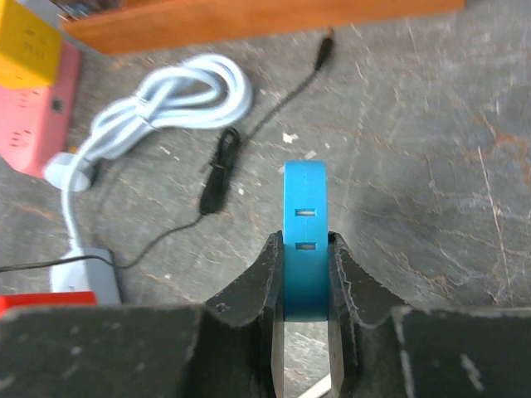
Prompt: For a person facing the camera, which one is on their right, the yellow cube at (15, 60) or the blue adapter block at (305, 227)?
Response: The yellow cube.

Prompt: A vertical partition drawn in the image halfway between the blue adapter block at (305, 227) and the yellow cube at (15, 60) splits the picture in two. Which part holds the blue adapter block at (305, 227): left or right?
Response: Right.

